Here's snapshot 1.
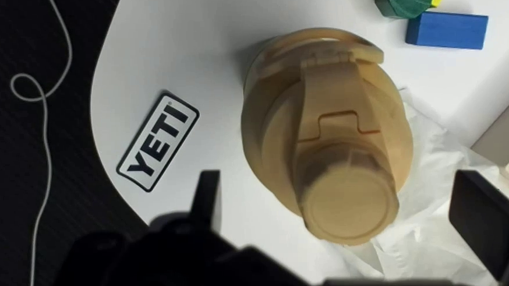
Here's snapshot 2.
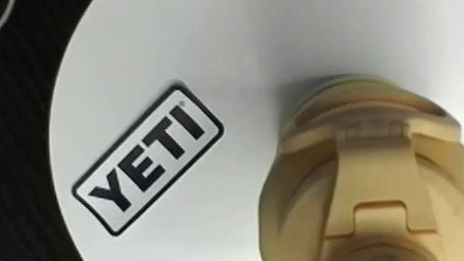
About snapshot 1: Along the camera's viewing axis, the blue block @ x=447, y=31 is 37.6 centimeters out.
